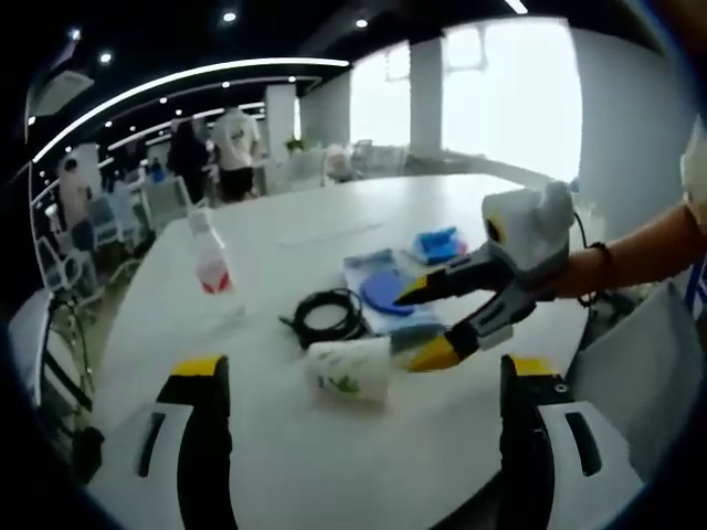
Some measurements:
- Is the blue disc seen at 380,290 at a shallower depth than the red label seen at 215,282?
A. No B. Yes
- A.
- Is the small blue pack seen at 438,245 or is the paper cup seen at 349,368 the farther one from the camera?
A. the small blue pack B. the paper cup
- A.
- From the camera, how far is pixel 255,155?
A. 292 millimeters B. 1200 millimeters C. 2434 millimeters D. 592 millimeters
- C.
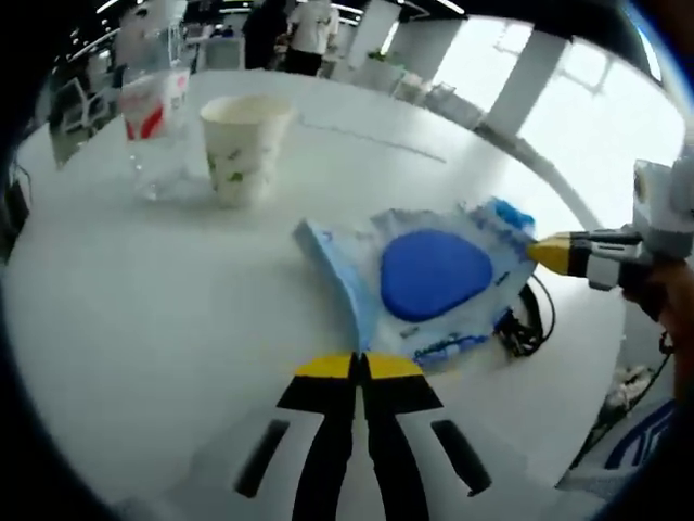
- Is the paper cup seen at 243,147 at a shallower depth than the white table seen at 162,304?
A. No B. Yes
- A.
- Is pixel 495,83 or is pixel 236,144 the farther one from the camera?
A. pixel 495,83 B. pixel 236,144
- A.
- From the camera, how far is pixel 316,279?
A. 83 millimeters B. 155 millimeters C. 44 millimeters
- B.
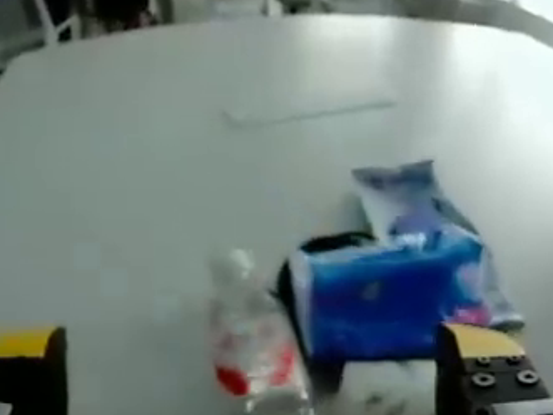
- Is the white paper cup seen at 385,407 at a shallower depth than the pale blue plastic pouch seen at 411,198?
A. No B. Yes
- B.
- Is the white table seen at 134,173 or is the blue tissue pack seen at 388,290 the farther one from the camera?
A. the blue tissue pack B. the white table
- B.
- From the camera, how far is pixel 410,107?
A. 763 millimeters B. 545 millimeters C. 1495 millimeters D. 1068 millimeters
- B.
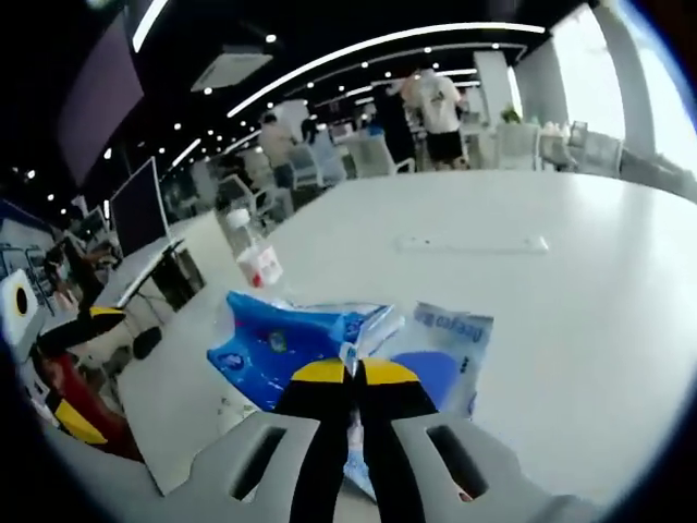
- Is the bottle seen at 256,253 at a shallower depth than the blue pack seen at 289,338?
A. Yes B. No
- B.
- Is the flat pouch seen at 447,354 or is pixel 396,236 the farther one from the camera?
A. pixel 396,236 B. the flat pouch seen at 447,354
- A.
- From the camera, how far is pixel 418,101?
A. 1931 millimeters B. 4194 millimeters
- A.
